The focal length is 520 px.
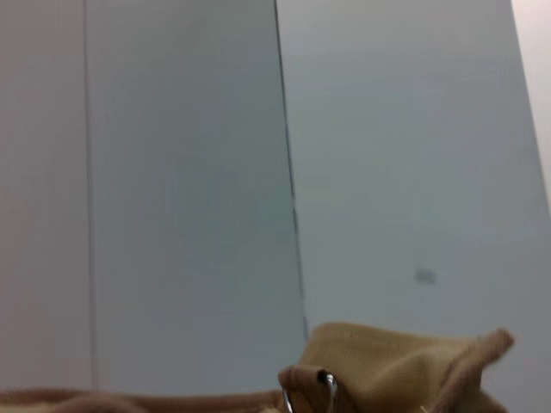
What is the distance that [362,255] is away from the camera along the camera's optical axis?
0.808 m

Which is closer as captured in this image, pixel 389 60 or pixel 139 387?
pixel 139 387

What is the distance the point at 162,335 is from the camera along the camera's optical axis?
0.594 meters

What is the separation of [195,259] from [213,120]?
0.196 metres

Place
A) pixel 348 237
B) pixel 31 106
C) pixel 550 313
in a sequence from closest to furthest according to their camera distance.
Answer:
1. pixel 31 106
2. pixel 550 313
3. pixel 348 237

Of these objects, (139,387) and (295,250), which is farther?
(295,250)

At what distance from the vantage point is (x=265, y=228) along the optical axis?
2.547ft

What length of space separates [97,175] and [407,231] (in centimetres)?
45.6

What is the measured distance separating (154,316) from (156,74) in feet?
0.962

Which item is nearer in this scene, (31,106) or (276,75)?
(31,106)

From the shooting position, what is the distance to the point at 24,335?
473mm

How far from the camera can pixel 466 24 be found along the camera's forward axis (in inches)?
30.99

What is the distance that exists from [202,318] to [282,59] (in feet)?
1.531

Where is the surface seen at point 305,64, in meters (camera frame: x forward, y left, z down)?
(0.873, -0.059, -0.241)

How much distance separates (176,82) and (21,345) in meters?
0.364

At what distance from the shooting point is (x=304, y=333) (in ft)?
2.703

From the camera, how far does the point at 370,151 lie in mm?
819

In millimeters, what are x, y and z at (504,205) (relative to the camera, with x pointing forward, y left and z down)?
(743, -329, -5)

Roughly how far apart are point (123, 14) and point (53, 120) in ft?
0.576

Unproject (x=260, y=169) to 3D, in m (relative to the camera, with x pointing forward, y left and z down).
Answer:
(0.789, 0.014, -0.059)

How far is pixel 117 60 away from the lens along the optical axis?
60.4 centimetres

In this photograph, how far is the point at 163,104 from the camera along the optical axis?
0.650 meters

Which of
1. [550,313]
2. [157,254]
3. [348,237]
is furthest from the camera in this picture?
[348,237]
